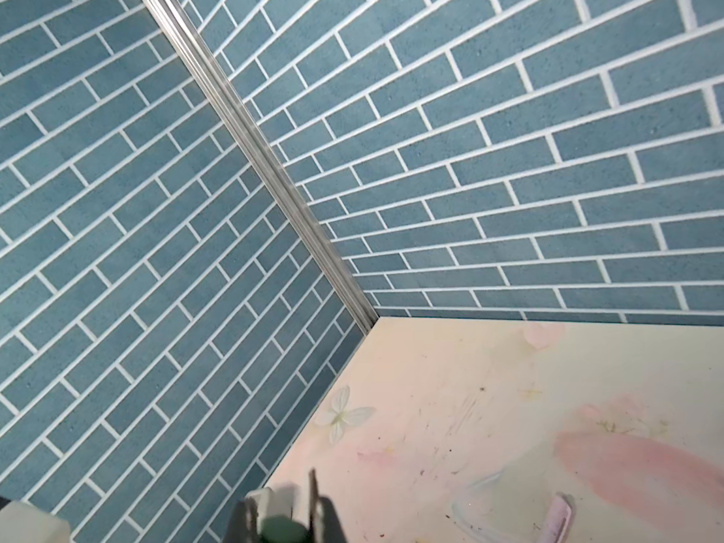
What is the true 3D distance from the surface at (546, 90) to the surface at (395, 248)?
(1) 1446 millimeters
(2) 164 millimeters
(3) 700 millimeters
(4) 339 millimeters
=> 4
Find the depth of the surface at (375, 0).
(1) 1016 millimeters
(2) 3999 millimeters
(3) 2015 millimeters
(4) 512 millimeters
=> 4
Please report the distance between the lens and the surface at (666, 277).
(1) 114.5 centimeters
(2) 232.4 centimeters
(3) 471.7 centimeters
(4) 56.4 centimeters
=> 4
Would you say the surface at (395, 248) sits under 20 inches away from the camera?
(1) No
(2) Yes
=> 1
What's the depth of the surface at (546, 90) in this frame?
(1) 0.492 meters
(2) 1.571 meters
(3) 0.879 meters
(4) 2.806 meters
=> 1
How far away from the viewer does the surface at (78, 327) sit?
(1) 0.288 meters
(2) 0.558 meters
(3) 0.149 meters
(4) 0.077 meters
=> 2
